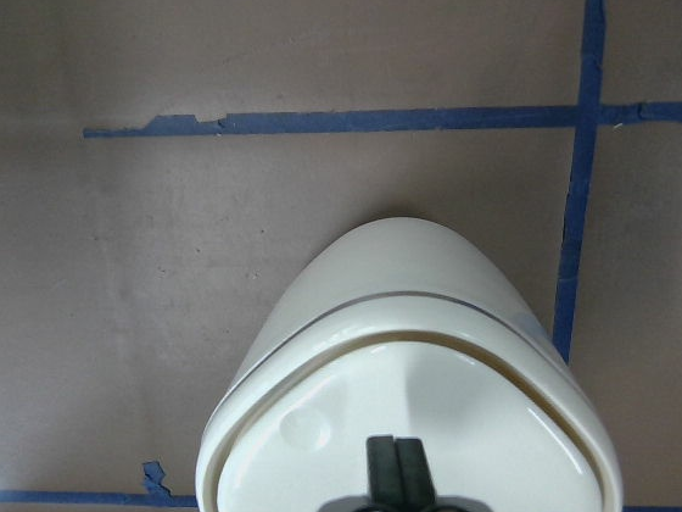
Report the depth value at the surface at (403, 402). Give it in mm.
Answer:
~166 millimeters
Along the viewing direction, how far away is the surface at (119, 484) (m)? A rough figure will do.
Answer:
~0.37 meters
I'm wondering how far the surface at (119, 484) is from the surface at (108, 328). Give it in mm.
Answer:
~114 millimeters
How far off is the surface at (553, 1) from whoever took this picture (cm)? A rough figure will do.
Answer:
~25 centimeters
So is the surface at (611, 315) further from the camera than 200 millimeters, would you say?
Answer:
Yes
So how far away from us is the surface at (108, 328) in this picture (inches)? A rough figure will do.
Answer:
~13 inches
